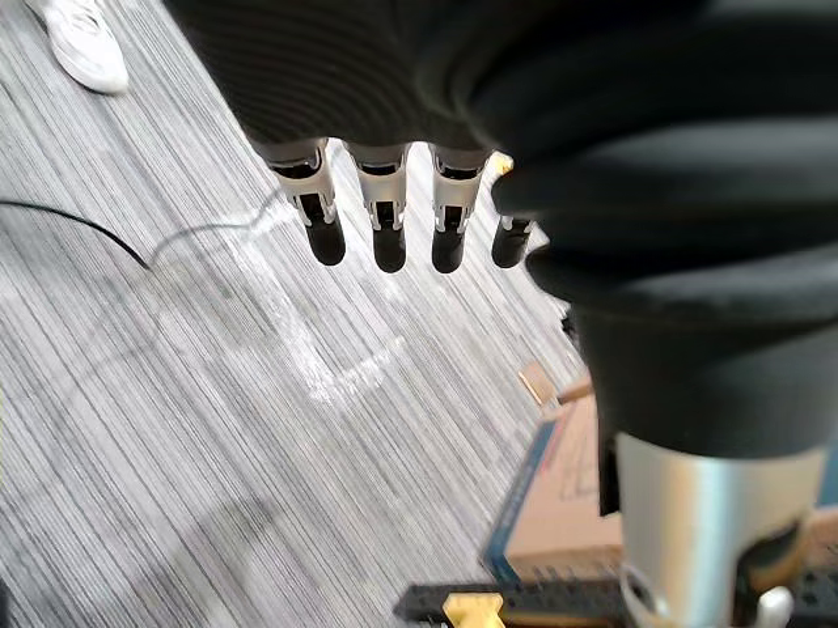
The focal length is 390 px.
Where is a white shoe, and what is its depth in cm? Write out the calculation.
Position in the image: (87, 46)
Edges: (55, 57), (109, 28)
Size in pixels = sqrt((109 - 55)**2 + (57 - 28)**2) = 61 px
Physical size ~ 10.7 cm
Distance = focal length * physical size / size in pixels = 390 * 10.7 / 61 = 68.4 cm
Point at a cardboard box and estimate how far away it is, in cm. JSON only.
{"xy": [563, 497], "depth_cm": 72.7}
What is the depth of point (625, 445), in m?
0.065
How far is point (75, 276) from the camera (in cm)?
54.3
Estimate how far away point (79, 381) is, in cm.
49.1
